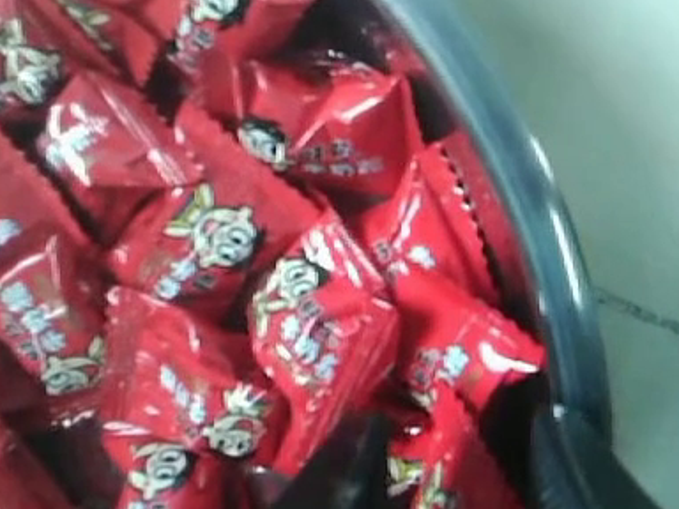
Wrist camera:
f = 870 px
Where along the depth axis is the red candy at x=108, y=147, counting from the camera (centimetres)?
The estimated depth of the red candy at x=108, y=147 from the camera is 15.2 cm.

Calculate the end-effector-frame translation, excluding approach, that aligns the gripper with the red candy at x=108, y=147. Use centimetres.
The horizontal and vertical correction to target the red candy at x=108, y=147 is 6.1 cm left and 3.3 cm up.

